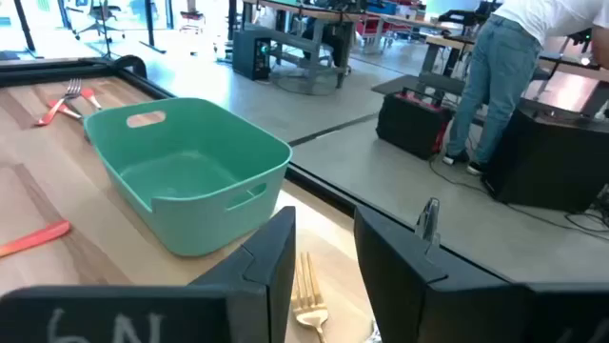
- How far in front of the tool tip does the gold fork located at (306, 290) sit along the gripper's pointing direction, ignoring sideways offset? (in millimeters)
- Around 113 mm.
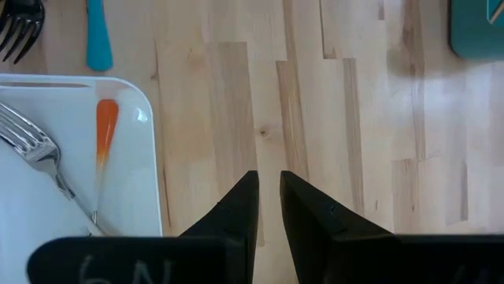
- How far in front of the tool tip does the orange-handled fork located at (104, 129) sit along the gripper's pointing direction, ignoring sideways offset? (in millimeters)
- Around 119 mm.
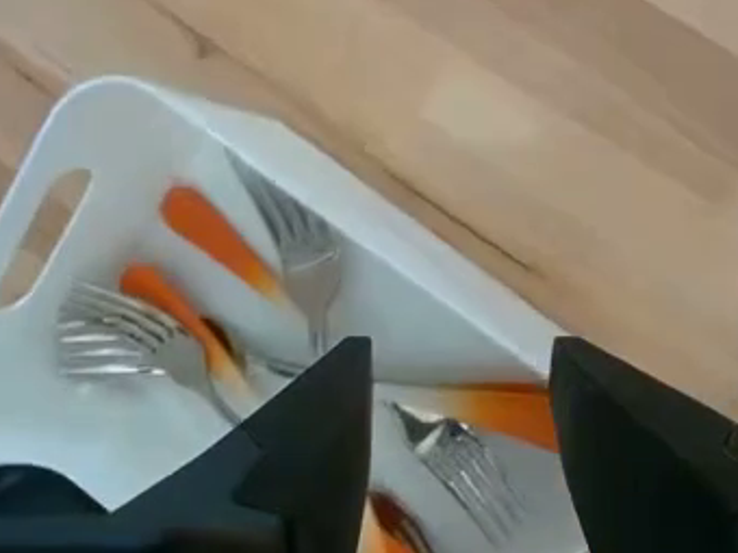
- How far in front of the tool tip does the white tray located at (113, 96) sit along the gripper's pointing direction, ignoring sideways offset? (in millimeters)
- Around 100 mm.
